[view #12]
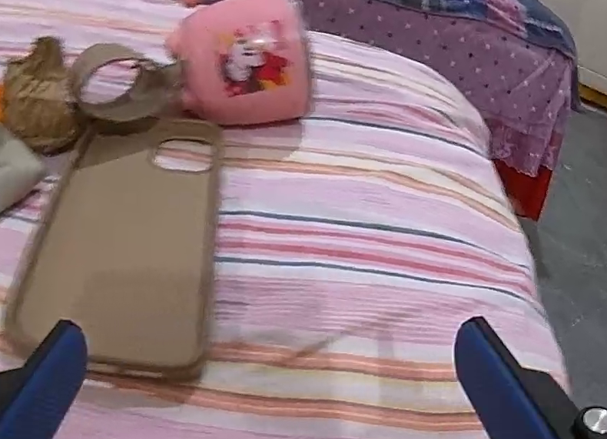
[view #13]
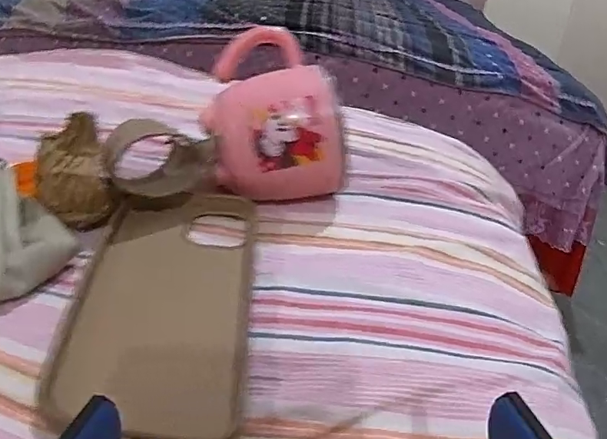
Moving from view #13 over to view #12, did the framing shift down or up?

down

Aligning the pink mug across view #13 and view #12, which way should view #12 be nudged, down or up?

down

